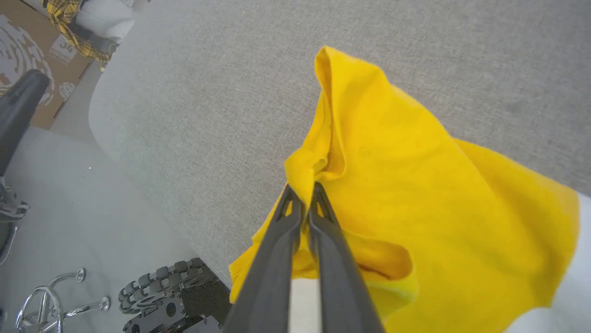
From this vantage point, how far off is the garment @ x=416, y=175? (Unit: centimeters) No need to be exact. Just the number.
13
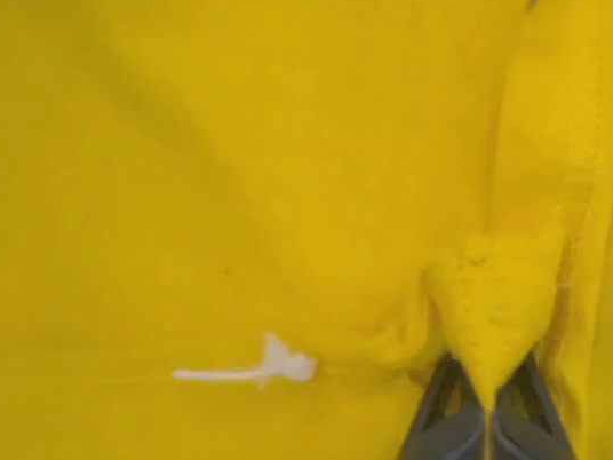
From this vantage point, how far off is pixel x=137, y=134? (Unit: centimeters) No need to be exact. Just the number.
14
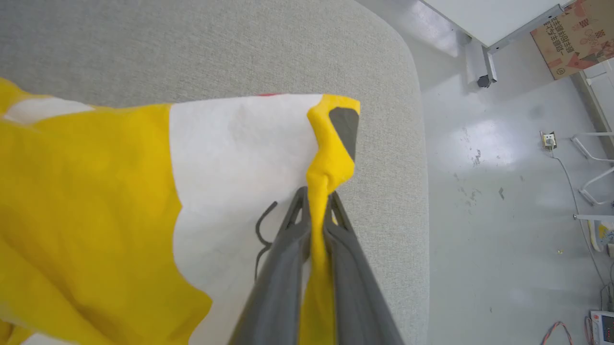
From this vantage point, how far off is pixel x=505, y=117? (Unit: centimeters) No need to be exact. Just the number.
124
